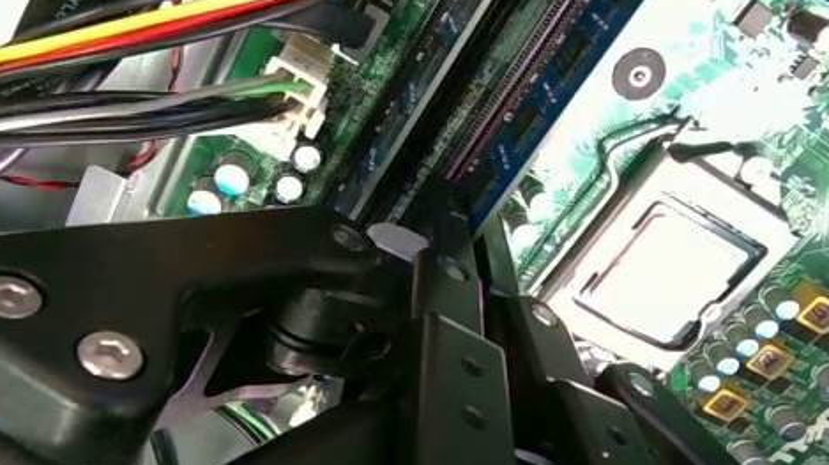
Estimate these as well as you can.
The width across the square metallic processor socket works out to 54 mm.
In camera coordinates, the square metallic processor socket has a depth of 174 mm.
